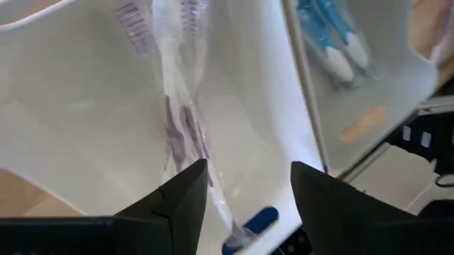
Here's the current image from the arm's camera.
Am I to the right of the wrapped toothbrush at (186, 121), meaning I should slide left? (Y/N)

Y.

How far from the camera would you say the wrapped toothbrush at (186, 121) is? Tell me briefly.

Roughly 18.4 cm from the viewpoint.

